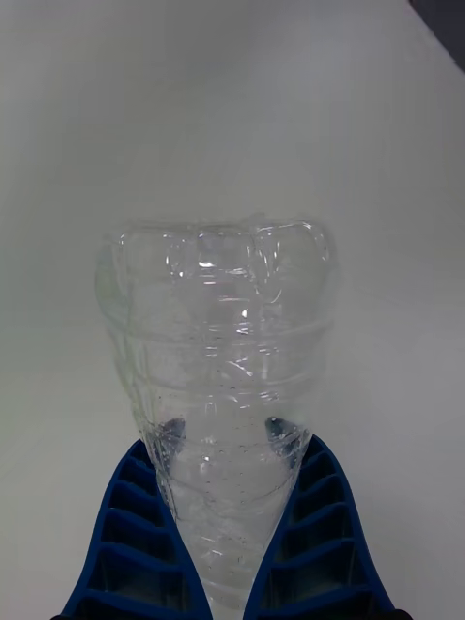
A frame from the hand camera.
I need to know if pixel (x=427, y=135) is closer than 300 mm to the camera.

Yes.

Depth reading at pixel (x=383, y=419)?

Roughly 165 mm.

Depth-wise, which is further back, pixel (x=115, y=430) or pixel (x=432, y=40)?

Pixel (x=115, y=430).

Is pixel (x=312, y=189) farther from the camera than pixel (x=64, y=113), or is it the other way around?

Pixel (x=64, y=113).

Say the depth of pixel (x=20, y=57).

Roughly 312 mm.

